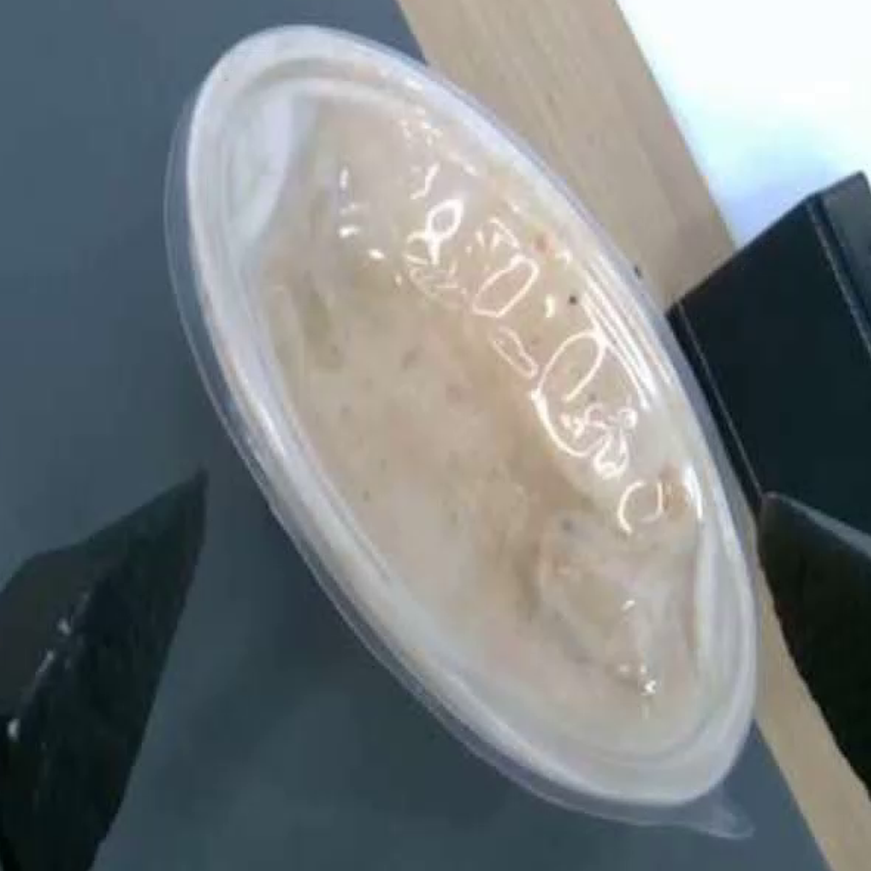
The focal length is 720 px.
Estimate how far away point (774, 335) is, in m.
0.39
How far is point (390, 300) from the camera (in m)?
0.23
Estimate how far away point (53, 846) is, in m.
0.08
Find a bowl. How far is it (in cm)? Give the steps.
Location: (470, 431)
Opposite edges: (229, 51), (743, 832)
Span in the image = sqrt((743 - 229)^2 + (832 - 51)^2) = 935 px
Actual span: about 31.3 cm
Distance = focal length * actual span / span in the image = 720 * 31.3 / 935 = 24.1 cm
